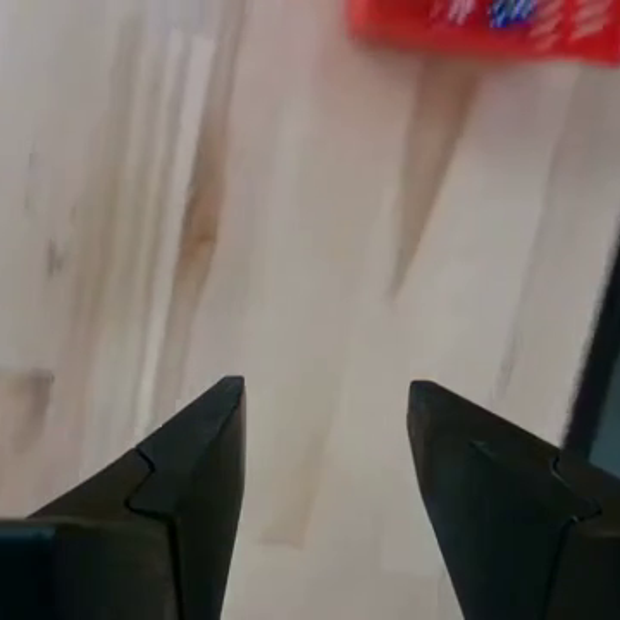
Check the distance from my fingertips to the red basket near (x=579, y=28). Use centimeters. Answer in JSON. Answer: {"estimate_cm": 22.3}
